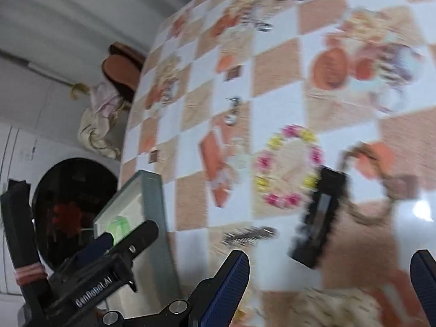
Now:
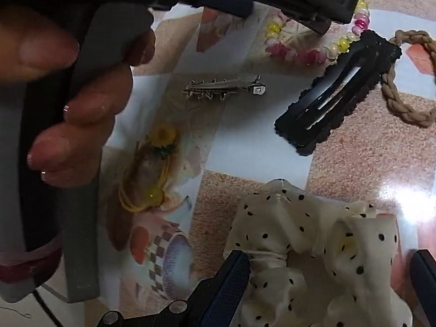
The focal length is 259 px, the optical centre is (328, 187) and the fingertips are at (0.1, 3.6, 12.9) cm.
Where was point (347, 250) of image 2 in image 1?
[350, 320]
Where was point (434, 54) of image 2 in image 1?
[375, 161]
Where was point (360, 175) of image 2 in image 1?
[350, 270]
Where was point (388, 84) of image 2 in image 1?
[347, 204]
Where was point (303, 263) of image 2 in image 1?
out of view
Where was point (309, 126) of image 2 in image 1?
[308, 251]
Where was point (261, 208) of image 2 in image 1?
[300, 307]
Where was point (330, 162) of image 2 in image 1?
[330, 268]
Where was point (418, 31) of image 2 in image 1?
[356, 145]
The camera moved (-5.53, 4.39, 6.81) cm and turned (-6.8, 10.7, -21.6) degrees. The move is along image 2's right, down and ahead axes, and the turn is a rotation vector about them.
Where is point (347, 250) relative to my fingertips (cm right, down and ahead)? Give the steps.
Same point in image 1: (350, 320)
Lens distortion: significant, but it mostly cancels in the depth
With the camera's turn undone = (350, 320) rotated by (6.8, -10.7, 21.6) degrees = (259, 276)
Shift in x = 259 - 347 = -88 px
Pixels from centre = 259 - 328 = -69 px
Depth = (focal length * move right - pixels from centre * move ahead) / shift = (259 * (-5.53) - (-69) * 6.81) / (-88) = (-1432.27 - (-469.89)) / (-88) = -962.38 / (-88) = 10.9 cm
Right of the camera = (x - centre x) * depth / focal length = (347 - 328) * 10.9 / 259 = 0.8 cm
Down from the camera = (y - centre y) * depth / focal length = (250 - 187) * 10.9 / 259 = 2.7 cm
From the fingertips = (right, down, depth) - fingertips = (0.8, 2.7, 10.9) - (0.1, 3.6, 12.9) = (0.7, -0.9, -2.0) cm
Is that point where the fingertips would close? maybe
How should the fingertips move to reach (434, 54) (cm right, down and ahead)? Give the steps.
Same point in image 1: (375, 161)
Lens distortion: too large to triangulate
Depth by eye ~ 13.4 cm
Right of the camera ~ 6.5 cm
Down from the camera ~ -8.1 cm
From the fingertips = (right, down, depth) - fingertips = (6.5, -8.1, 13.4) - (0.1, 3.6, 12.9) = (6.4, -11.7, 0.5) cm
Is that point where the fingertips would close? no
